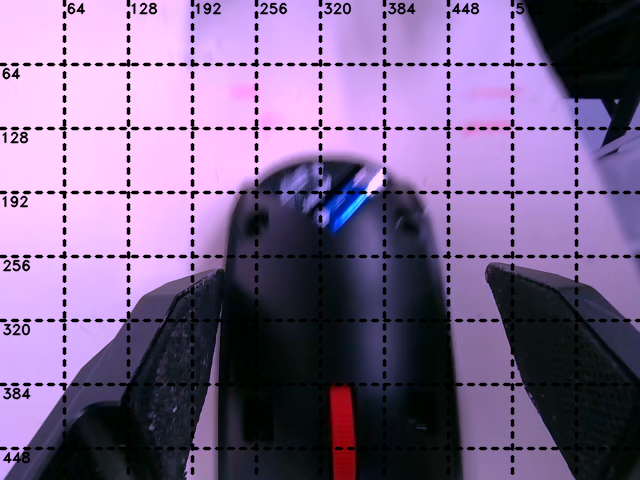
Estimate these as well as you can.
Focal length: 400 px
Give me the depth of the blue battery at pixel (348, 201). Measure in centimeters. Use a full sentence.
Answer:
From the lens, the blue battery at pixel (348, 201) is about 11.1 cm away.
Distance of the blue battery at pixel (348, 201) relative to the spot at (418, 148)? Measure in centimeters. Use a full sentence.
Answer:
A string stretched from the spot at (418, 148) to the blue battery at pixel (348, 201) would measure 5.9 cm.
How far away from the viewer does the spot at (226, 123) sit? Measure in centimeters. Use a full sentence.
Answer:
The distance between the lens and the spot at (226, 123) is 16.1 cm.
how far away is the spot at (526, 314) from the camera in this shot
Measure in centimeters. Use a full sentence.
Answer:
Relative to the camera, the spot at (526, 314) sits at a depth of 8.3 cm.
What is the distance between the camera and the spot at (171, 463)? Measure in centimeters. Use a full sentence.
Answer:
The image puts the spot at (171, 463) at a depth of 6.7 cm.
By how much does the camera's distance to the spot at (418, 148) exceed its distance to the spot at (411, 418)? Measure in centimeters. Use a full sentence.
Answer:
Along the optical axis, the spot at (418, 148) lies beyond the spot at (411, 418) by 6.9 cm.
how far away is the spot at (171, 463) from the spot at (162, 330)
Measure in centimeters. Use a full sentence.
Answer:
The Euclidean distance from the spot at (162, 330) to the spot at (171, 463) measures 2.4 cm.
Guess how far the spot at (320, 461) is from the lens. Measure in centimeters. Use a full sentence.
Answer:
The camera is separated from the spot at (320, 461) by 8.1 cm.
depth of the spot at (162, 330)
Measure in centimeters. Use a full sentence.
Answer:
The spot at (162, 330) lies at roughly 6.4 cm from the camera.
